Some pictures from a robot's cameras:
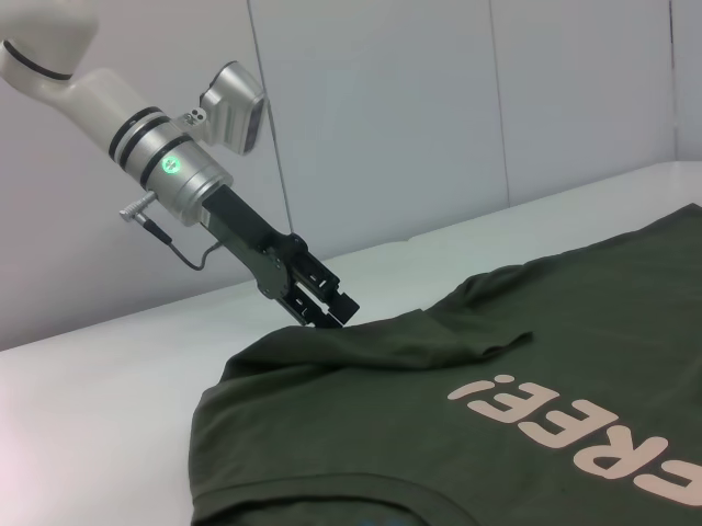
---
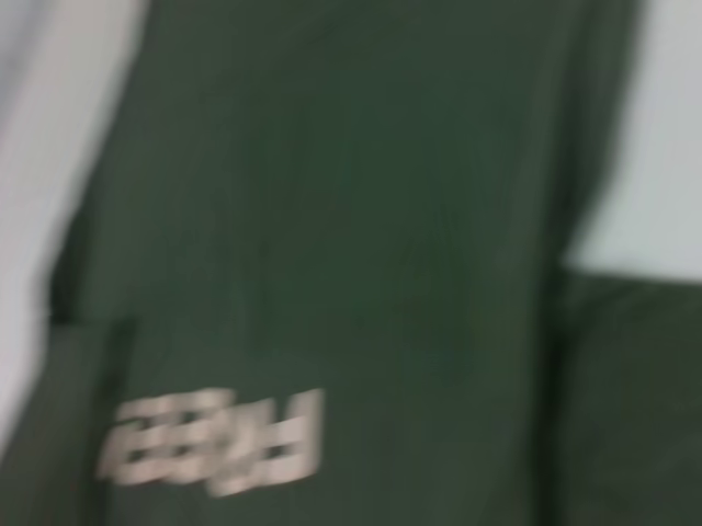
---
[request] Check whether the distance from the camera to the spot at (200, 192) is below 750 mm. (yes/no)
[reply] yes
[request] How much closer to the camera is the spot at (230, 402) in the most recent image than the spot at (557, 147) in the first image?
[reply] 742 mm
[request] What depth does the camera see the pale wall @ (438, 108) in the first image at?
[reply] 1008 mm
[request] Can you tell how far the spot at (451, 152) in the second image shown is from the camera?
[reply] 350 mm
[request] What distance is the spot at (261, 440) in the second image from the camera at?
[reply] 360 mm
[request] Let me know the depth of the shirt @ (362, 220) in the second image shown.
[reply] 372 mm
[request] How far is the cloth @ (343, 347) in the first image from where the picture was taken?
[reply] 529 mm
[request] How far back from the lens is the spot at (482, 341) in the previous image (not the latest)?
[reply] 523 mm
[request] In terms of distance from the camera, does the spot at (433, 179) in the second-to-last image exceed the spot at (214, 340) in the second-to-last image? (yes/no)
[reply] yes
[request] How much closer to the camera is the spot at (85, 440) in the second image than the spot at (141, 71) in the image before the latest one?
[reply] 358 mm
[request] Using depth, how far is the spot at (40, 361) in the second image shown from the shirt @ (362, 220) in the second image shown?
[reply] 309 mm
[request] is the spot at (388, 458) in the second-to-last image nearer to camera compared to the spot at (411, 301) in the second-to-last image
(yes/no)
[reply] yes
